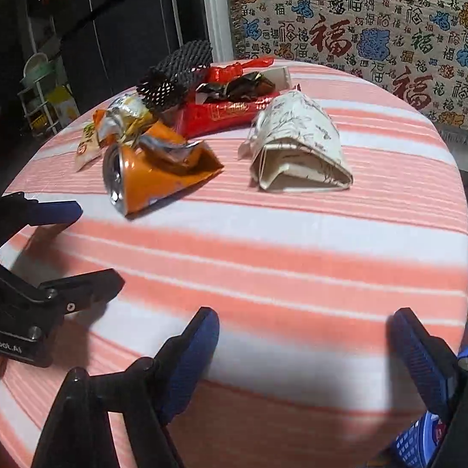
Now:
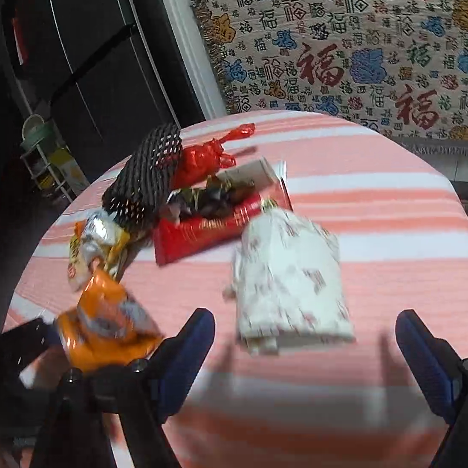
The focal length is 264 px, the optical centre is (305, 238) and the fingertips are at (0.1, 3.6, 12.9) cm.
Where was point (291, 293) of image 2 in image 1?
[308, 130]
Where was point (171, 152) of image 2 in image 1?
[205, 57]
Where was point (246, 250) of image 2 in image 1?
[269, 111]
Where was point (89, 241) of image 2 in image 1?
[113, 114]
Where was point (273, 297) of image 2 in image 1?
[296, 126]
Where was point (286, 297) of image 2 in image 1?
[304, 130]
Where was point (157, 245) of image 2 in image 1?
[180, 123]
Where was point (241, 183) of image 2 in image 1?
[266, 79]
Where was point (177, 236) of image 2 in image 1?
[202, 114]
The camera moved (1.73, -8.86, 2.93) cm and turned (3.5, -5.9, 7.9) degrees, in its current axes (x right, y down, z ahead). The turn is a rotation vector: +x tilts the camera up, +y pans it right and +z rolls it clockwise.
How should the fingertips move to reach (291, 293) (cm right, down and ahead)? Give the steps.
In image 1: (308, 130)
Lens distortion: small
With the camera's turn undone = (308, 130) rotated by (-3.5, 5.9, -7.9) degrees = (321, 147)
Parallax in y = 147 - 293 = -146 px
Pixels from centre = 147 - 238 = -91 px
Depth = (focal length * move down - pixels from centre * move ahead) / parallax = (264 * (-8.86) - (-91) * 2.93) / (-146) = (-2339.04 - (-266.63)) / (-146) = -2072.41 / (-146) = 14.2 cm
Right of the camera = (x - centre x) * depth / focal length = (291 - 305) * 14.2 / 264 = -0.8 cm
Down from the camera = (y - centre y) * depth / focal length = (293 - 238) * 14.2 / 264 = 3.0 cm
From the fingertips = (right, down, depth) - fingertips = (-0.8, 3.0, 14.2) - (0.1, 3.6, 12.9) = (-0.9, -0.6, 1.3) cm
Would closing now pinch that exact spot? maybe
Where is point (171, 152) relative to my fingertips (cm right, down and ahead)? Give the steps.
In image 1: (205, 57)
Lens distortion: too large to triangulate
Depth by eye ≈ 23.7 cm
Right of the camera ≈ -13.8 cm
Down from the camera ≈ -9.0 cm
From the fingertips = (right, down, depth) - fingertips = (-13.8, -9.0, 23.7) - (0.1, 3.6, 12.9) = (-13.9, -12.6, 10.8) cm
Would closing now pinch that exact spot? no
